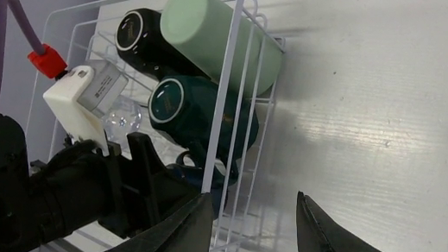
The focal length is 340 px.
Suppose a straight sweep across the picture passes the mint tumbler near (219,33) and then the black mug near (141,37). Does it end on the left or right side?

left

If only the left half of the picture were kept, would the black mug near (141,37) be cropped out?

no

